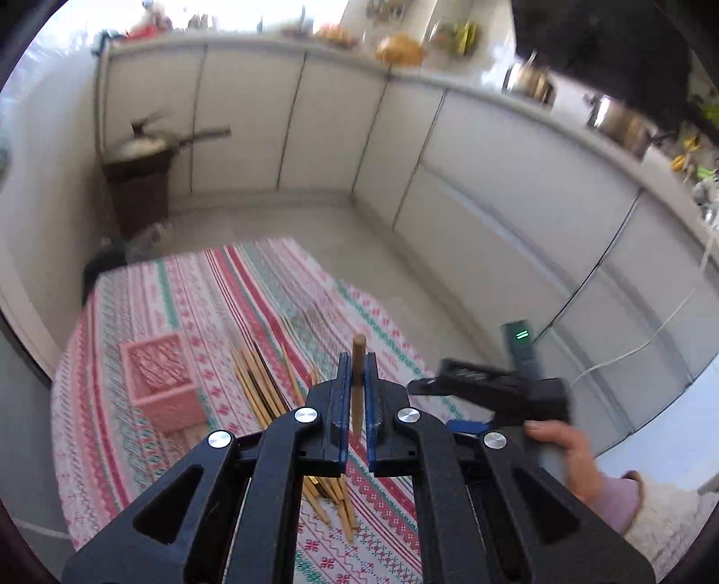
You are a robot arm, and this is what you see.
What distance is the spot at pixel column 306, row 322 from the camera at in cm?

approx. 44.6 cm

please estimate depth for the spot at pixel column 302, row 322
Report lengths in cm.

approx. 44.2 cm

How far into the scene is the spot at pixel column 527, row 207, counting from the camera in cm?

approx. 64.5 cm

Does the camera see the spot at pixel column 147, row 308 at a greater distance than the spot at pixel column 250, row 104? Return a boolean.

false

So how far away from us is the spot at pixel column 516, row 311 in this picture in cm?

approx. 73.4 cm

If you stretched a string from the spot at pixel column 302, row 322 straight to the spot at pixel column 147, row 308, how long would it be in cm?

approx. 27.1 cm

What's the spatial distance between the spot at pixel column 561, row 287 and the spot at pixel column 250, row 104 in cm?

approx. 123.1 cm

